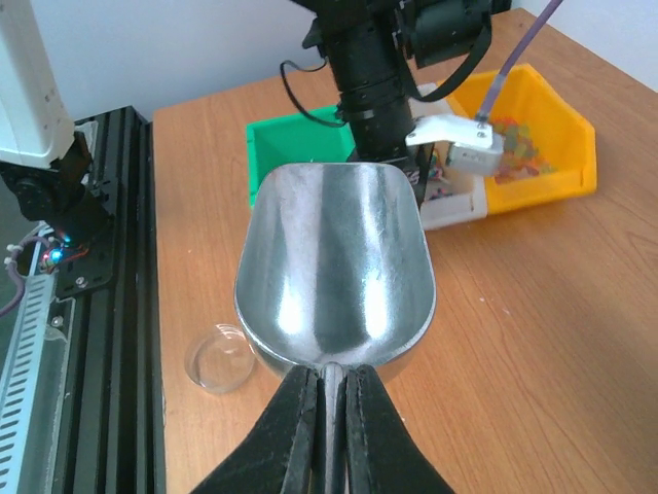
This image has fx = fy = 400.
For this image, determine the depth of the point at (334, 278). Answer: Depth: 12.5 cm.
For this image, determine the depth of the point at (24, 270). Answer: Depth: 51.1 cm.
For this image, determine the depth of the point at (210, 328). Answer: Depth: 42.0 cm.
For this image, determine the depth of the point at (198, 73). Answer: Depth: 71.7 cm.
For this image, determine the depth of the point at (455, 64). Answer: Depth: 65.5 cm.
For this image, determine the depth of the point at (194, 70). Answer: Depth: 71.2 cm.
